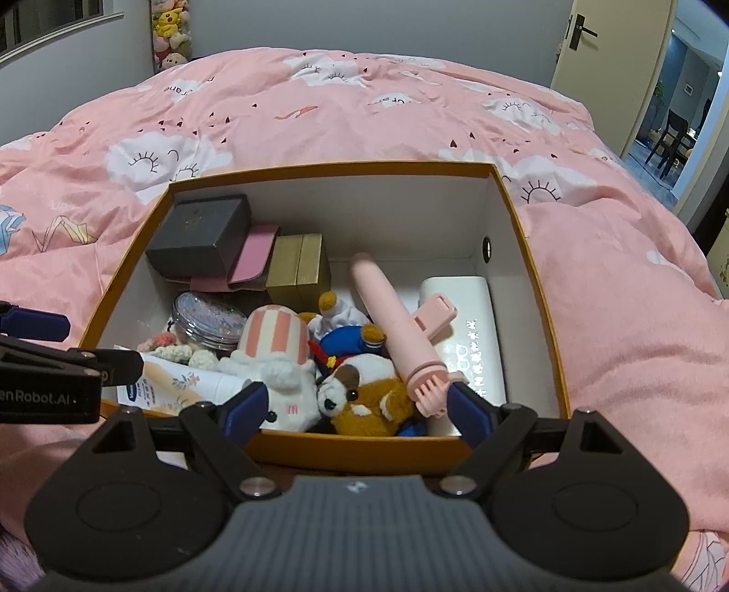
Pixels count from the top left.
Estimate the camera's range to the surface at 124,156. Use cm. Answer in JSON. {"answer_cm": 42.5}
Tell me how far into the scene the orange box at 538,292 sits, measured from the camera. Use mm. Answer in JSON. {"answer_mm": 194}
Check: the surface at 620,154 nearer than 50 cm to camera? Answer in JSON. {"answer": false}
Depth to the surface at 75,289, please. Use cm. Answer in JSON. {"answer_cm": 28.8}
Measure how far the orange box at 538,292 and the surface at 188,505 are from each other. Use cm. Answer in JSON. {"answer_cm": 20.9}
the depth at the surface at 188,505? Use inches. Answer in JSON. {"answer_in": 1.9}
